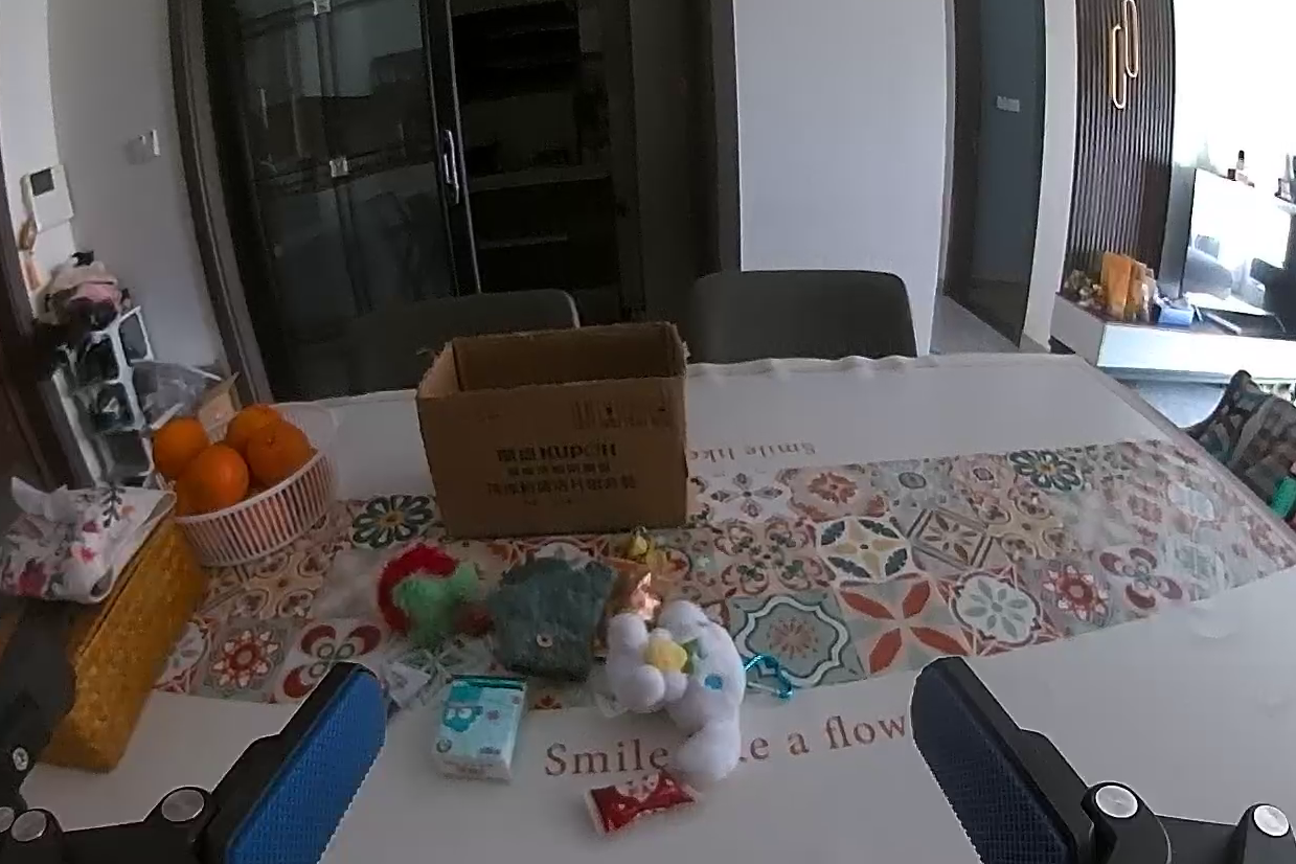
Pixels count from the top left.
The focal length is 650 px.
Q: The cardboard box at (546,432) won't move. To reach it, does the small blue clip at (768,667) go up or down in the image?
A: Up
Q: Which side of the image would the small blue clip move toward on its way to the cardboard box at (546,432), the left or the right?
A: Left
Q: With respect to the small blue clip, is the yellow woven basket at (122,639) on the right or the left as seen in the photo?
A: Left
Q: Is the cardboard box at (546,432) slimmer than 38cm? Reply YES or NO.
A: YES
Q: On screen, must the yellow woven basket at (122,639) move down or up to reach the cardboard box at (546,432)?
A: Up
